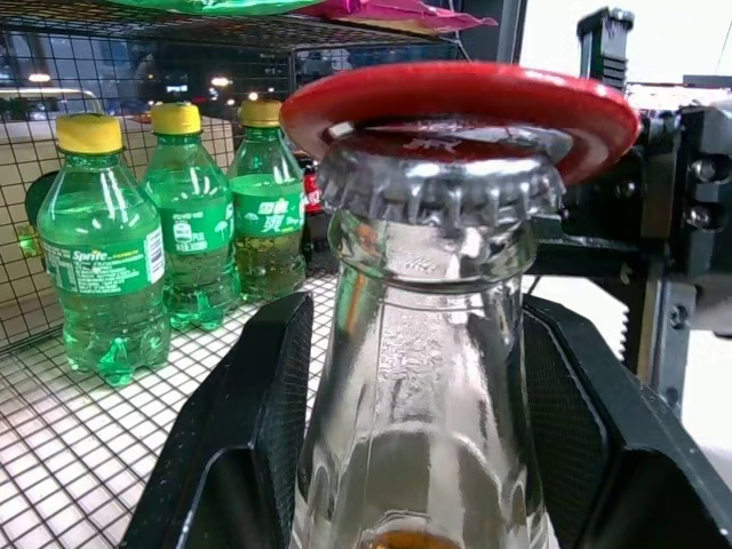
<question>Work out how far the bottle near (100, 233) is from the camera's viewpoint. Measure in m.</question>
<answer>Its depth is about 0.248m.</answer>
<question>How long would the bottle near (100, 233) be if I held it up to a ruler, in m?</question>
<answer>It comes to about 0.158m.</answer>
